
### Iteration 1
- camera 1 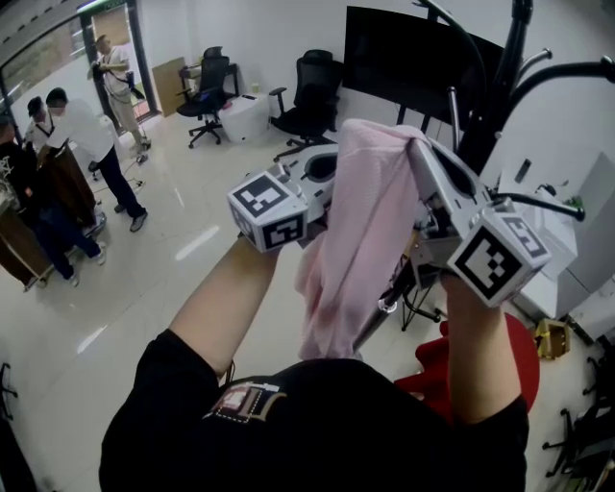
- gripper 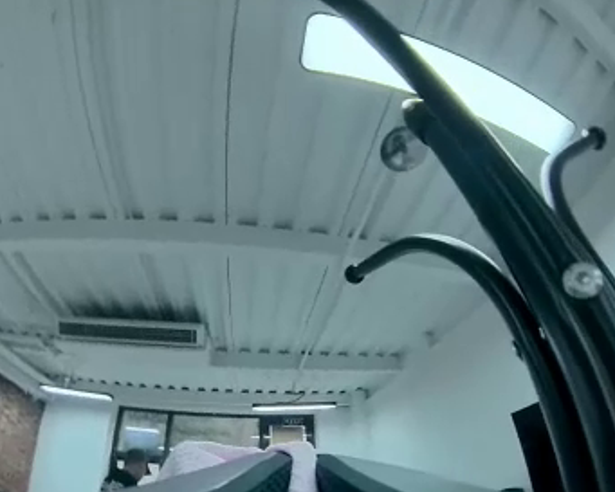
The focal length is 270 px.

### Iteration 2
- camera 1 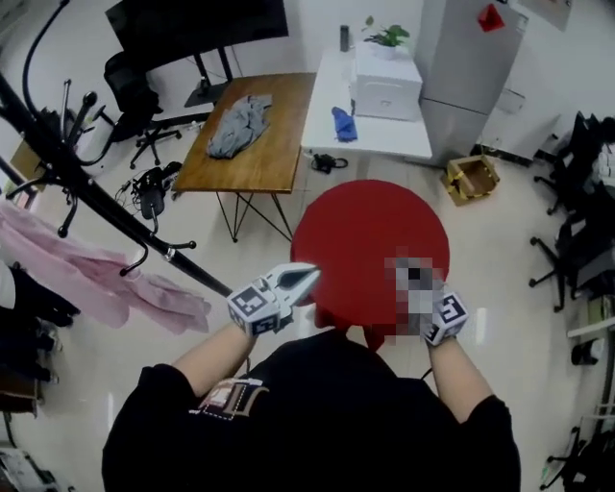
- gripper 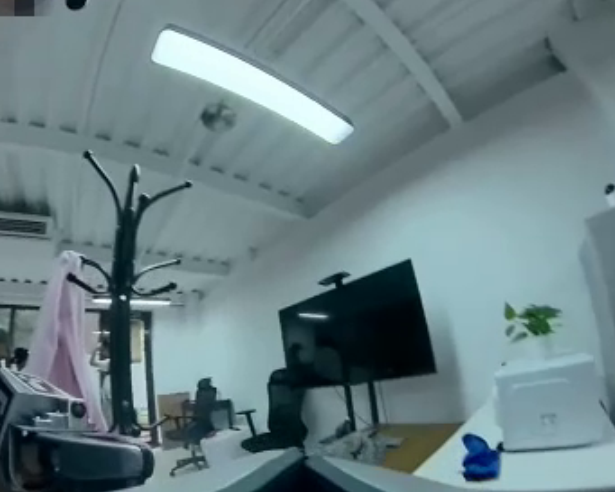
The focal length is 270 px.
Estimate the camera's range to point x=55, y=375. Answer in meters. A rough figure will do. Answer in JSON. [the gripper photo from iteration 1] {"answer_m": 2.9}
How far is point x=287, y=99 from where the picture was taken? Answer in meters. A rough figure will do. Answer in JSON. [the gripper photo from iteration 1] {"answer_m": 1.3}
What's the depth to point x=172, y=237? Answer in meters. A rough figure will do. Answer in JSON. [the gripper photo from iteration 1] {"answer_m": 1.6}
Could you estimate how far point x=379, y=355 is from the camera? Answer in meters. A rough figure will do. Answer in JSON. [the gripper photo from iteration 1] {"answer_m": 3.2}
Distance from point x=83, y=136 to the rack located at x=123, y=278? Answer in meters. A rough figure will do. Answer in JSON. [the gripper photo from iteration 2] {"answer_m": 1.9}
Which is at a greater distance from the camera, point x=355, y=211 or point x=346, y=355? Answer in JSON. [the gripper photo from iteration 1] {"answer": "point x=346, y=355"}
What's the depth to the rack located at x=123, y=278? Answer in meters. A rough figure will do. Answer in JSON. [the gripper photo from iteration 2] {"answer_m": 0.6}
